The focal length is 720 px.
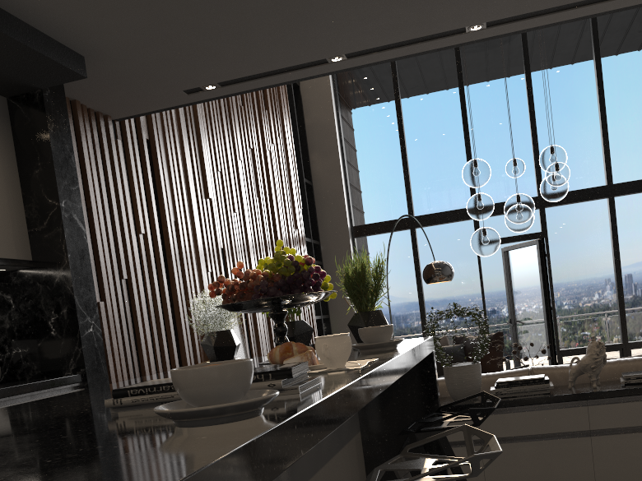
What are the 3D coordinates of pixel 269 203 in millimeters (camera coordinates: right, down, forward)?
(-531, -367, 7625)

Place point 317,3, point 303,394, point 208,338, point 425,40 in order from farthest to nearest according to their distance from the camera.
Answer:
point 425,40
point 317,3
point 208,338
point 303,394

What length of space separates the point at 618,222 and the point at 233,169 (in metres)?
5.51

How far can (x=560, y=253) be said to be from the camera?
9723mm

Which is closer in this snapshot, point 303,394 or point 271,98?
point 303,394

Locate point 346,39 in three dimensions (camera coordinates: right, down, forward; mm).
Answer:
(130, -994, 3885)

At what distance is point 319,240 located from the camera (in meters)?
10.2

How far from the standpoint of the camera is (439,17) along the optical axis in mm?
3782

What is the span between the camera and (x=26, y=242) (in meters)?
3.64

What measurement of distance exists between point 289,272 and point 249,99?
5.53 m

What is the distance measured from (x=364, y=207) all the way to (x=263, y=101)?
9.37 ft

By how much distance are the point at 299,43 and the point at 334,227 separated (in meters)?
6.42

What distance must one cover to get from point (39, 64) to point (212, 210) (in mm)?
2643

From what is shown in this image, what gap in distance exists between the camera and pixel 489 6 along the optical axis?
12.3 feet

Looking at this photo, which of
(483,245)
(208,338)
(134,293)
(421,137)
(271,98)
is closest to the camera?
(208,338)

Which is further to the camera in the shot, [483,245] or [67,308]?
[483,245]

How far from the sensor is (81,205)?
3.82m

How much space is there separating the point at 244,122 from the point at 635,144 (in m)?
5.35

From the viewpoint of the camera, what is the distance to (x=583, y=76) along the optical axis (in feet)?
32.3

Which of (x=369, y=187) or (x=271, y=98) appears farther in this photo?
(x=369, y=187)

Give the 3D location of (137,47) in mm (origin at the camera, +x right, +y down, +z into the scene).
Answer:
(-868, -892, 3626)

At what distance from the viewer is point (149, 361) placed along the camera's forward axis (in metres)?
4.45

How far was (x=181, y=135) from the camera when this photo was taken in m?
5.61
